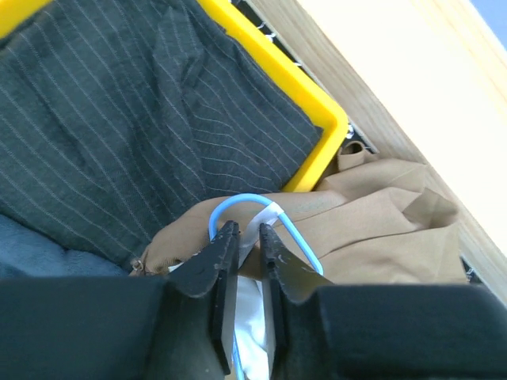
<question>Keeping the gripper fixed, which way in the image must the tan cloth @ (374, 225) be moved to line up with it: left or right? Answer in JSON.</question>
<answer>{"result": "left"}</answer>
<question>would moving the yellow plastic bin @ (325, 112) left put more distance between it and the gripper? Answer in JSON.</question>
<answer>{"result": false}</answer>
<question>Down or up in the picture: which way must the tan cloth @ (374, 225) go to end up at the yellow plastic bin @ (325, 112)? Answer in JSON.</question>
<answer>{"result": "up"}</answer>
